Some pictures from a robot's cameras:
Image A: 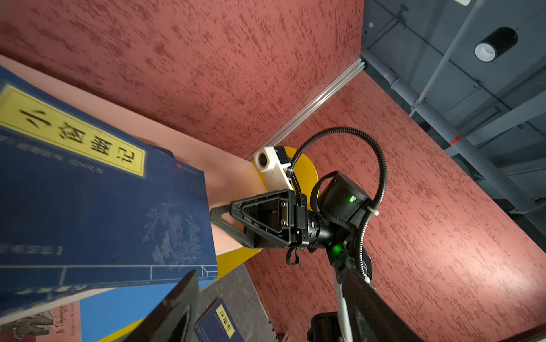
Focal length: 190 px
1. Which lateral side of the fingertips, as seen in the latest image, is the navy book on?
left
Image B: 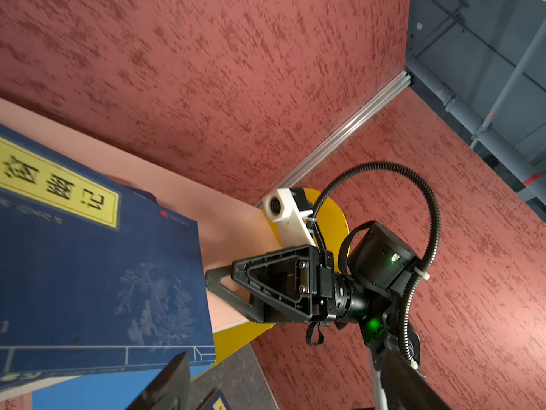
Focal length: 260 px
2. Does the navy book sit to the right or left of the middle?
left
